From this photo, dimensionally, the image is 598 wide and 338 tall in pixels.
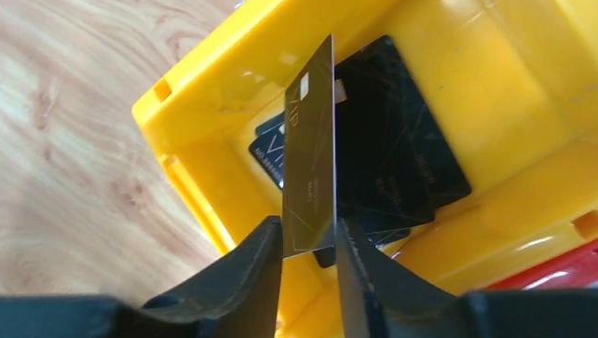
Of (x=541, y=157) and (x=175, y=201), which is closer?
(x=541, y=157)

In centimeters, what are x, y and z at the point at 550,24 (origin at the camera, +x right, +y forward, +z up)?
(7.6, 11.9, 4.4)

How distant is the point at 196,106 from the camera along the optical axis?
0.162 meters

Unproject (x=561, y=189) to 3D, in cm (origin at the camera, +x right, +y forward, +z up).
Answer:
(8.7, 12.8, -0.7)

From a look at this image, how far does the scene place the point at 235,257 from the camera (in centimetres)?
10.1

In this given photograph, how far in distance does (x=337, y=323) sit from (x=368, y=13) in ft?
0.419

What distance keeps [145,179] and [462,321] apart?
24.3cm

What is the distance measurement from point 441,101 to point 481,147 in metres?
0.028

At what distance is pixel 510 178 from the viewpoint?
0.585 ft

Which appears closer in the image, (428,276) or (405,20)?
(428,276)

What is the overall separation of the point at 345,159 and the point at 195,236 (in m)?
0.108

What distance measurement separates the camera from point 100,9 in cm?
24.8

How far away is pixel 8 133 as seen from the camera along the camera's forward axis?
0.290 meters

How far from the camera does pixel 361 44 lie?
191mm

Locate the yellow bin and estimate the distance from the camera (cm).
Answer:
(518, 78), 17.3 cm

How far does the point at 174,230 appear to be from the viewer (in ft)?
0.827

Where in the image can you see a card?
[310,143]

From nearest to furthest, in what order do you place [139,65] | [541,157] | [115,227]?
[541,157] → [139,65] → [115,227]

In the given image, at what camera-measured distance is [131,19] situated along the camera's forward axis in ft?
0.791
